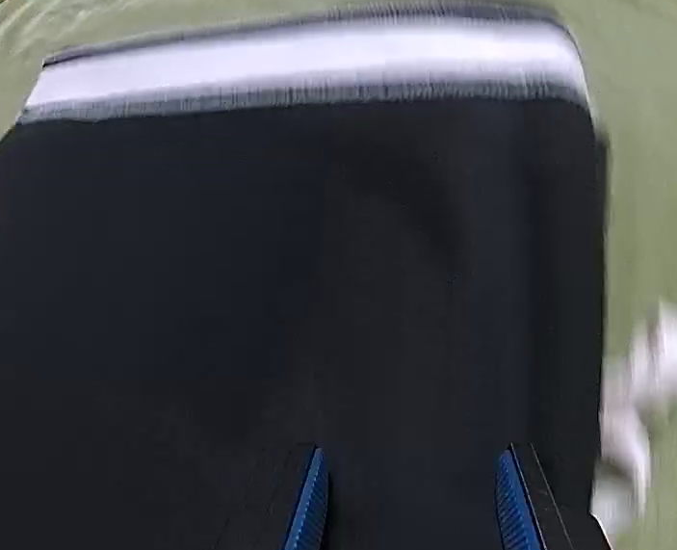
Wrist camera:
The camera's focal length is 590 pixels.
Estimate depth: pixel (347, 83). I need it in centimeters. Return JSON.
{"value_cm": 20.2}
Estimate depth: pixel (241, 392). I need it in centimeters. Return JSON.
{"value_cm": 14.2}
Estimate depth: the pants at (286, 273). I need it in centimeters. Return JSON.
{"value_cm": 16.0}
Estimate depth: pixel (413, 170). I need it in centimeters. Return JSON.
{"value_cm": 16.8}
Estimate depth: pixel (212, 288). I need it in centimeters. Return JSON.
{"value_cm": 16.6}
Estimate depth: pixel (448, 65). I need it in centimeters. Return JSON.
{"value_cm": 18.9}
